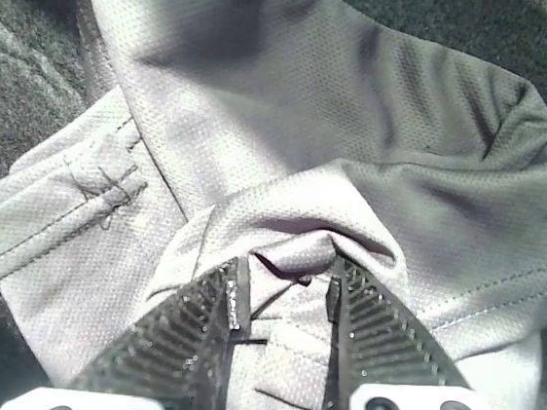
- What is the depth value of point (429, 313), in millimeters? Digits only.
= 141
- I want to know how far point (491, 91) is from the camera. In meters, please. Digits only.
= 0.153
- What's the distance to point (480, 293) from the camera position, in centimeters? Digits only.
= 14.2
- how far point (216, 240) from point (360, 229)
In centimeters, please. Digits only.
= 4.5
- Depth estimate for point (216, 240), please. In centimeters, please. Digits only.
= 14.0
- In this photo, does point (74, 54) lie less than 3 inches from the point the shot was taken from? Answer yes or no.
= No
